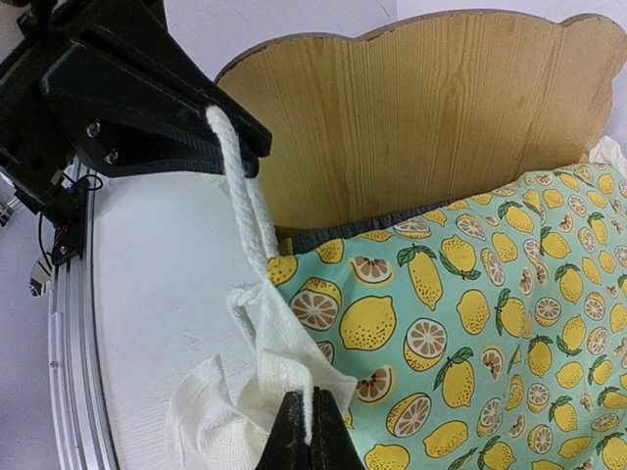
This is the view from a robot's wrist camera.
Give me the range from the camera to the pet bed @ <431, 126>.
23.9 cm

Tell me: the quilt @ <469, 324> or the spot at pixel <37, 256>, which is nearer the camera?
The quilt @ <469, 324>

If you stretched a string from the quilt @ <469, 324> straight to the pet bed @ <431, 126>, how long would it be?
16.2 cm

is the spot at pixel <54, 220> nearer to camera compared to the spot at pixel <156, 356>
No

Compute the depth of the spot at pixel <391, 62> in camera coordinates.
19.0 cm

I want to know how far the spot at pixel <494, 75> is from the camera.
20.3 cm

